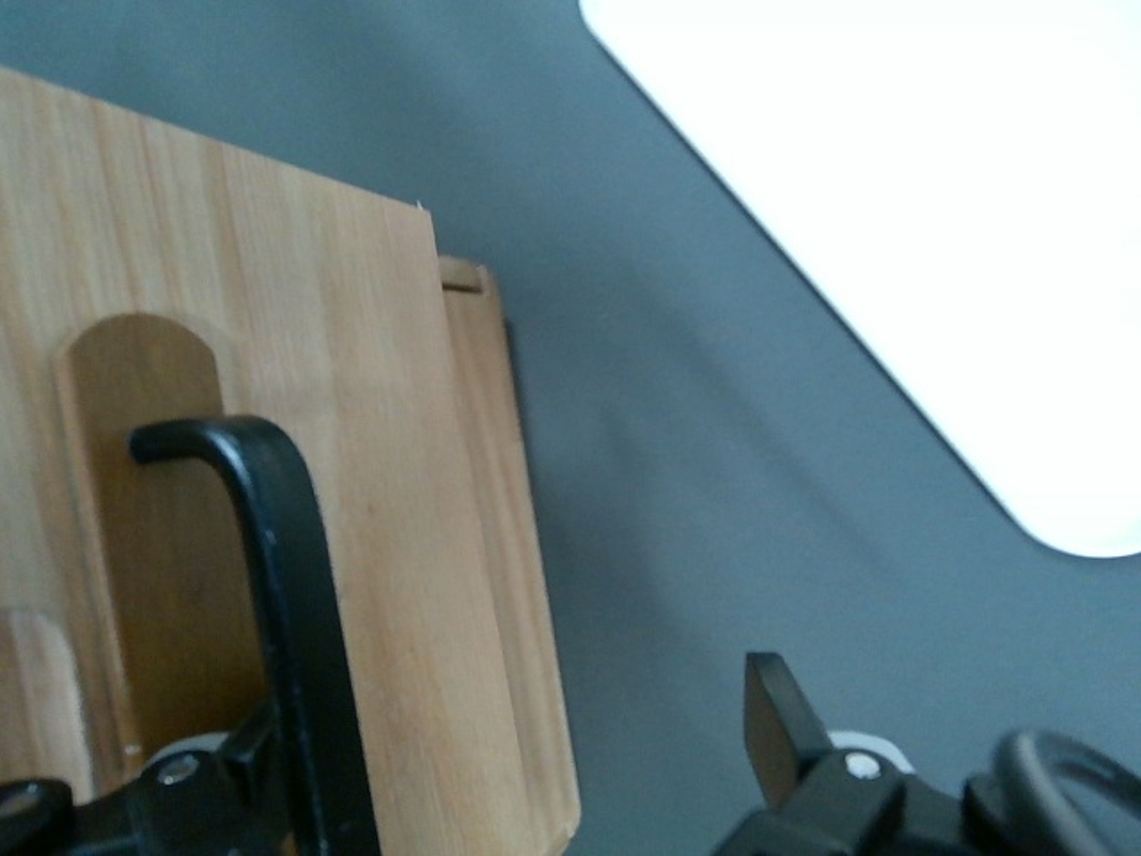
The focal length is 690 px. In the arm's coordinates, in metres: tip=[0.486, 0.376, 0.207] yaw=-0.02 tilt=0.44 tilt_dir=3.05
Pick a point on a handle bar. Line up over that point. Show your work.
Handle bar: pixel (284, 623)
Where the gripper would land: (744, 489)
Error right in the picture ≈ -0.017 m
Error up in the picture ≈ 0.028 m, after correcting for the viewing angle (in raw pixels, the point is below the landing spot)
Picture right, in the arm's axes = (cos(yaw), sin(yaw)) = (cos(-0.02), sin(-0.02)) = (1.000, -0.020)
Picture up, in the arm's axes = (-sin(yaw), cos(yaw)) = (0.020, 1.000)
Move = error right × picture right + error up × picture up = -0.017 × (1.000, -0.020) + 0.028 × (0.020, 1.000) = (-0.016, 0.028) m
Target = tip + move = (0.486, 0.376) + (-0.016, 0.028) = (0.470, 0.404) m
Length of the move = √((-0.016)² + 0.028²) = 0.032 m
Lined up already (within 0.02 m)? 0.032 ≥ 0.02, so no
